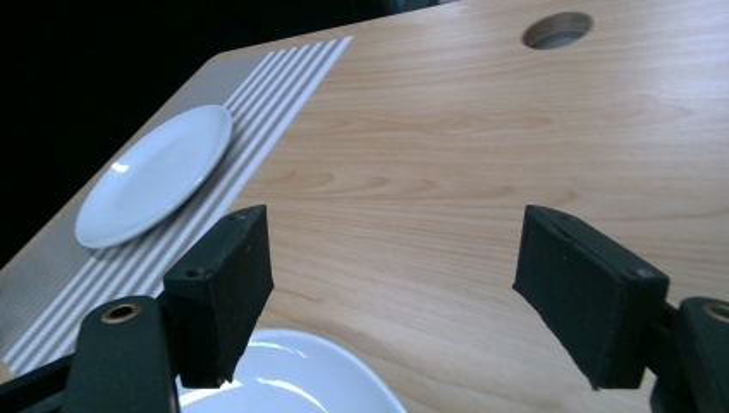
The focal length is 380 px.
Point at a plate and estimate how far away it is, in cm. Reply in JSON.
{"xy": [160, 169], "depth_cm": 43.3}
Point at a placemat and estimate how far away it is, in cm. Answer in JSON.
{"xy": [64, 279], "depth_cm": 37.9}
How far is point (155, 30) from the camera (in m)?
0.942
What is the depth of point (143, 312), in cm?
6.5
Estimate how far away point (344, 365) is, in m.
0.172
